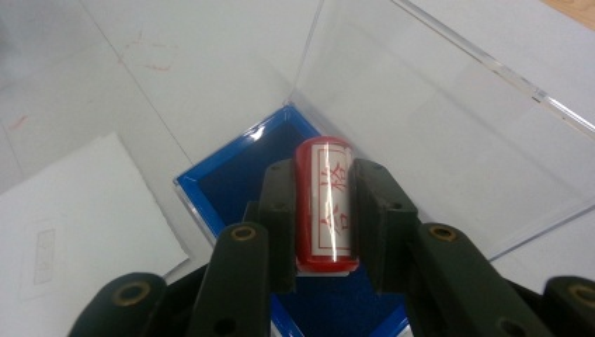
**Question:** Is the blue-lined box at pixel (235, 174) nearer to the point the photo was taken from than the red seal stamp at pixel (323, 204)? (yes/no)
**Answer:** No

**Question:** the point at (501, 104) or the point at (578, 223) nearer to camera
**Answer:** point at (578, 223)

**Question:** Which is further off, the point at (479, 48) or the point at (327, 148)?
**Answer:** point at (479, 48)

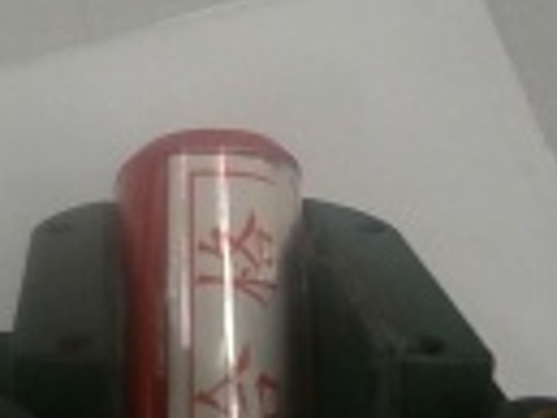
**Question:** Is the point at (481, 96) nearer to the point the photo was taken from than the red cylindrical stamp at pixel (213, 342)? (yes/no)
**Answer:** No

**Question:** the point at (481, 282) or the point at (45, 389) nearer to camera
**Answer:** point at (45, 389)

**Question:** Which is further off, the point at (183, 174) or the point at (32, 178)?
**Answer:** point at (32, 178)

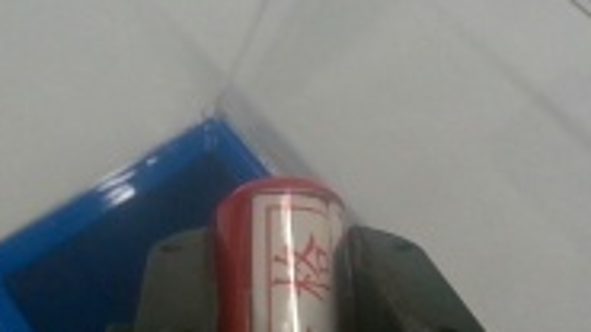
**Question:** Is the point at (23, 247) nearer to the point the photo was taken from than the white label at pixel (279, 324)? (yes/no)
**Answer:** No

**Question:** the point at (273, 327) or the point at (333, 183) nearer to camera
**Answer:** point at (273, 327)

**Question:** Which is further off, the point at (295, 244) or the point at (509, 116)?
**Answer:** point at (509, 116)

